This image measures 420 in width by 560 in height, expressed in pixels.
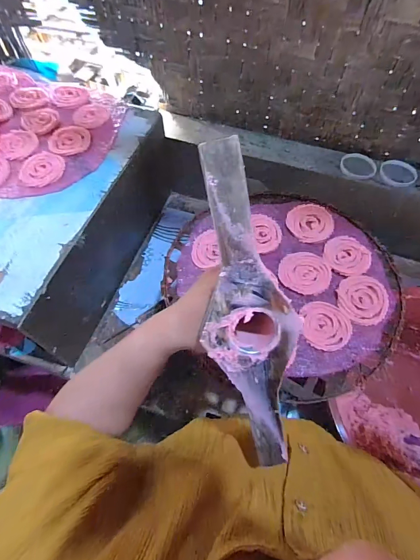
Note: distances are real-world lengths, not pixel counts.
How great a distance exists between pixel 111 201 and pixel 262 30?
0.483 m

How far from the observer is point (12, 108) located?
0.689 metres

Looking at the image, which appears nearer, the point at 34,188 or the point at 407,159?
the point at 34,188

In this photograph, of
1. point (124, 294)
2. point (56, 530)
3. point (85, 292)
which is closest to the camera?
point (56, 530)

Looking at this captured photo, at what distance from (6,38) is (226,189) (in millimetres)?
1130

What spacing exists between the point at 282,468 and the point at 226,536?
120 mm

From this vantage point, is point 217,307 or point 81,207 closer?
point 217,307

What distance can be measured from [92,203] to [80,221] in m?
0.043

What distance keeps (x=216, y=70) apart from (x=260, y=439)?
2.726ft

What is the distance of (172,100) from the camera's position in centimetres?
89.8

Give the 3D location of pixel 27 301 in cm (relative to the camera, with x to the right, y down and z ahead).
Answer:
(-27.3, 3.2, 48.5)

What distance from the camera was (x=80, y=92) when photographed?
0.728m

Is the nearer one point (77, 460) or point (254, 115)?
point (77, 460)

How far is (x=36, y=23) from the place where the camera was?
2.842ft

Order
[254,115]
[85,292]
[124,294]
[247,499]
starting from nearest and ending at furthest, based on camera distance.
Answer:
[247,499] → [85,292] → [124,294] → [254,115]

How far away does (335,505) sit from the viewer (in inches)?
11.03

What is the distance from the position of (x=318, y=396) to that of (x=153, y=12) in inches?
34.22

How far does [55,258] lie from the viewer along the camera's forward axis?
52.6 centimetres

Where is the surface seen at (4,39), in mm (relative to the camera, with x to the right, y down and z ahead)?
(-598, -699, 929)

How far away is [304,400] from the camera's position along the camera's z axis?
446 millimetres

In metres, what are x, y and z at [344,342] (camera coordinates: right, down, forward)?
(0.200, 0.093, 0.477)

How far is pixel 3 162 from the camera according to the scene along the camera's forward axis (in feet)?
2.039

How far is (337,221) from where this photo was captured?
0.592m
